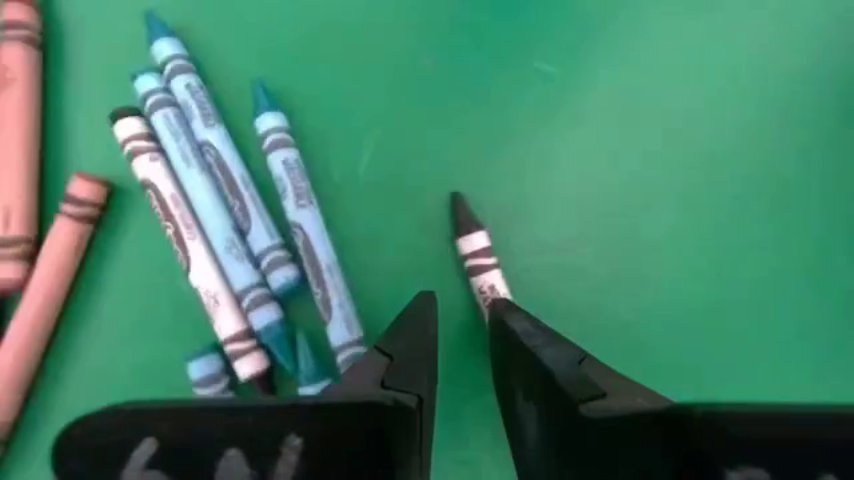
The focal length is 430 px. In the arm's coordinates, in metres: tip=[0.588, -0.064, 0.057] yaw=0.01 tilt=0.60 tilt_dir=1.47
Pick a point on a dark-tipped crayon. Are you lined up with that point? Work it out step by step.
Dark-tipped crayon: at (475, 254)
Spot straight below the gripper: (465, 318)
Error right in the image ≈ 0.001 m
Error up in the image ≈ 0.016 m
Image right, in the arm's axes = (cos(yaw), sin(yaw)) = (cos(0.01), sin(0.01)) = (1.000, 0.010)
Image up, in the arm's axes = (-sin(yaw), cos(yaw)) = (-0.010, 1.000)
Move = error right × image right + error up × image up = 0.001 × (1.000, 0.010) + 0.016 × (-0.010, 1.000) = (0.001, 0.016) m
Target = tip + move = (0.588, -0.064) + (0.001, 0.016) = (0.589, -0.048) m
Length of the move = √(0.001² + 0.016²) = 0.016 m
Lined up (within 0.02 m)? 0.016 < 0.02, so yes
